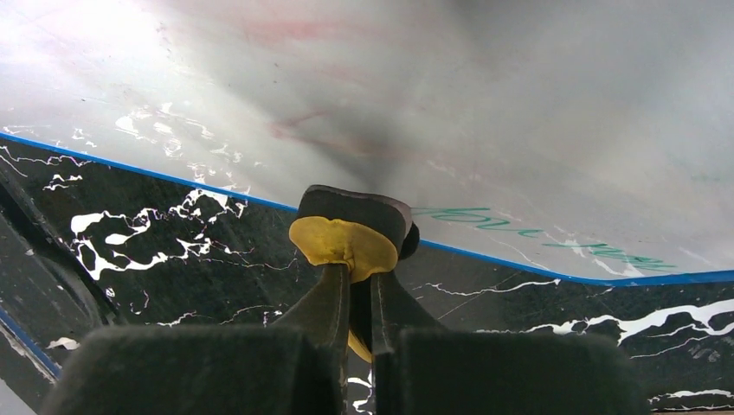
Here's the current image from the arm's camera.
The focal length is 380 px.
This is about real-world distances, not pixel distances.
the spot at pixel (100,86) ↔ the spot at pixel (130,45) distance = 0.026 m.
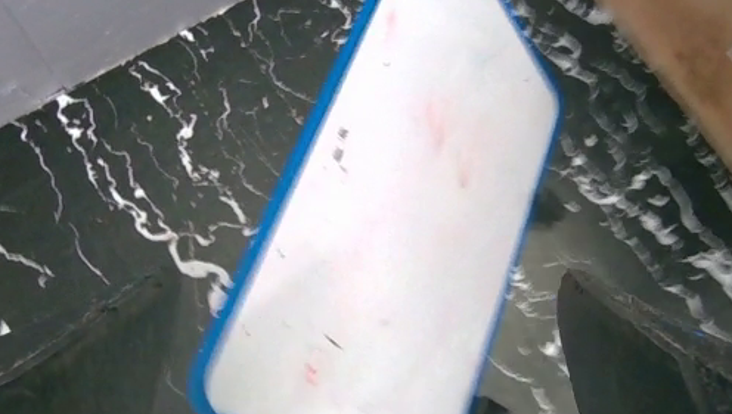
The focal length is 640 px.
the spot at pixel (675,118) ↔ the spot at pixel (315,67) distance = 0.294 m.
